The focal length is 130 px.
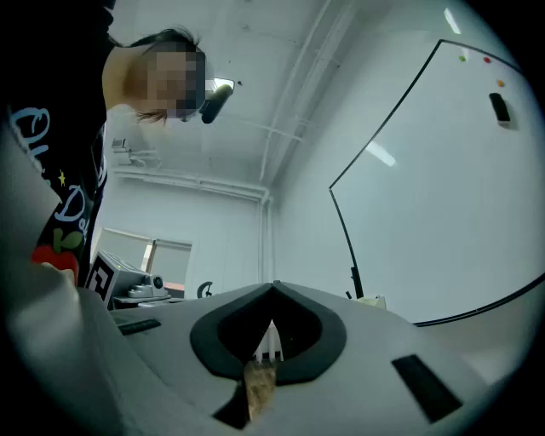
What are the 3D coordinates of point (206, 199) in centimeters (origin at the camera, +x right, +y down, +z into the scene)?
(-120.1, -30.8, 215.2)

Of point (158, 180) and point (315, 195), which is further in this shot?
point (158, 180)

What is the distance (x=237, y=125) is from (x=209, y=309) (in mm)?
2447

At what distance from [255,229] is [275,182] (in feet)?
4.046

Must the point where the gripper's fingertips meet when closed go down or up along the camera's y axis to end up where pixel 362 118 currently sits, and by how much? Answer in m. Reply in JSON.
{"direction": "up", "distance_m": 0.924}

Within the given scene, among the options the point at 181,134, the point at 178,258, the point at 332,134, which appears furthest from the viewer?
the point at 181,134

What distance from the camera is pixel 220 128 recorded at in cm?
183.8

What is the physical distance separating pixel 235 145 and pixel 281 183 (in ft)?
3.854

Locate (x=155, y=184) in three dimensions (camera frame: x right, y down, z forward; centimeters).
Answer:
(-232.2, -64.0, 196.7)

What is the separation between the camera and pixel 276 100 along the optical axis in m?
1.560

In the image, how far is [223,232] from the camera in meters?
1.955

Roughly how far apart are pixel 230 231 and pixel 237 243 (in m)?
0.242

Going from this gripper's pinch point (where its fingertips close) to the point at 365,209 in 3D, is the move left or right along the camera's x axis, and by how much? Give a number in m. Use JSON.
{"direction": "right", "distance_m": 0.463}

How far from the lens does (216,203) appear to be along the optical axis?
86.03 inches

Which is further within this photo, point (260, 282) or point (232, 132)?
point (232, 132)

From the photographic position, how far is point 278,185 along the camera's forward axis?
9.036 ft

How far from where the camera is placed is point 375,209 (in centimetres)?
50.2

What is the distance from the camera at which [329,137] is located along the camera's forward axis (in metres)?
1.295

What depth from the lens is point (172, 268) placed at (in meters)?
1.518

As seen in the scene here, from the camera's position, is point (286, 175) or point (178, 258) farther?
point (286, 175)

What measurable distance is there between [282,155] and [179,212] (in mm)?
2021

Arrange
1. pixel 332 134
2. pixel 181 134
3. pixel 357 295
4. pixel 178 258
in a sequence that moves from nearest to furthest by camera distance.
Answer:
pixel 357 295 → pixel 332 134 → pixel 178 258 → pixel 181 134

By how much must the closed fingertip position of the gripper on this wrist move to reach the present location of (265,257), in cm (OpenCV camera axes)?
(-11.6, 58.7, 184.7)

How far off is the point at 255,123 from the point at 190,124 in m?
1.235

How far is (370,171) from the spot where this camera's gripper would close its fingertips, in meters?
0.703

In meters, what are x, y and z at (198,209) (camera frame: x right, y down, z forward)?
(-1.267, -0.117, 2.011)

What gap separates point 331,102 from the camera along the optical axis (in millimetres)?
1229
